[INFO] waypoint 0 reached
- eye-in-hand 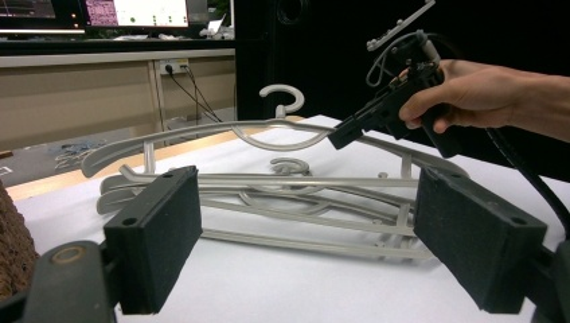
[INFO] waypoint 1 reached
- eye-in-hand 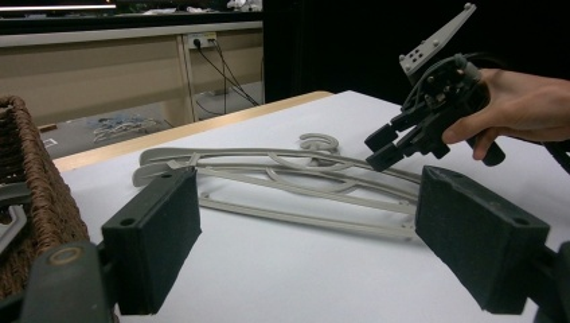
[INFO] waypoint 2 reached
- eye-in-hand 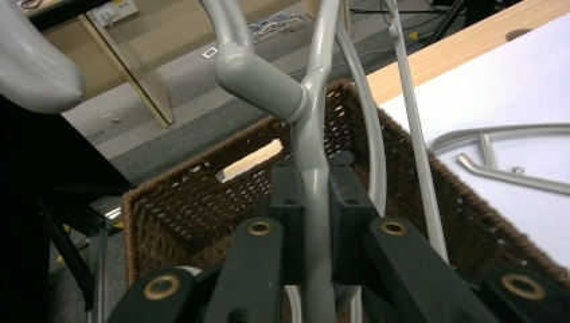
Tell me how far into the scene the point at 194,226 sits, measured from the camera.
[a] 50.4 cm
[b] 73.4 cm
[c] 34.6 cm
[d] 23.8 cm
[c] 34.6 cm
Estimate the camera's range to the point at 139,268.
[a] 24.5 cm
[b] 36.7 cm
[a] 24.5 cm
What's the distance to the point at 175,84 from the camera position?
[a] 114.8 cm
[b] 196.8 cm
[b] 196.8 cm
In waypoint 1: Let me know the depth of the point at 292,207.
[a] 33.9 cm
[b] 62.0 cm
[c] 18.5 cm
[a] 33.9 cm
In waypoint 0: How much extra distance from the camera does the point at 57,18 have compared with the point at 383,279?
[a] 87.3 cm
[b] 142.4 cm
[b] 142.4 cm
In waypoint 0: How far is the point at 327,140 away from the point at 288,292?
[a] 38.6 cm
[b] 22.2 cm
[a] 38.6 cm
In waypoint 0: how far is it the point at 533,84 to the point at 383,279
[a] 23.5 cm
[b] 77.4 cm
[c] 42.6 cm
[a] 23.5 cm
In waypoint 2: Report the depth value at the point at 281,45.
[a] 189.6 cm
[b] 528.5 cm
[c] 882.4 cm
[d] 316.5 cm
[a] 189.6 cm
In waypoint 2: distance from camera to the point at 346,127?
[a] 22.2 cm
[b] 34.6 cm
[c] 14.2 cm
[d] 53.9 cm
[b] 34.6 cm
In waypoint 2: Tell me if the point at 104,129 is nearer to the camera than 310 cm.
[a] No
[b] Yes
[b] Yes
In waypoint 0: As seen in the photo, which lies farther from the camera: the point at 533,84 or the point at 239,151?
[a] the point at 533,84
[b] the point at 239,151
[b] the point at 239,151
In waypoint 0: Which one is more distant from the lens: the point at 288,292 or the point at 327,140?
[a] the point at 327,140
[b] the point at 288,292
[a] the point at 327,140
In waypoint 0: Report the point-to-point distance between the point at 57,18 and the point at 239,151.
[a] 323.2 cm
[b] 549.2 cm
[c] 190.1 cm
[c] 190.1 cm
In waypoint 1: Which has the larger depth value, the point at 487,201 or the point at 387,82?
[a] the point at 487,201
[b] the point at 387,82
[b] the point at 387,82
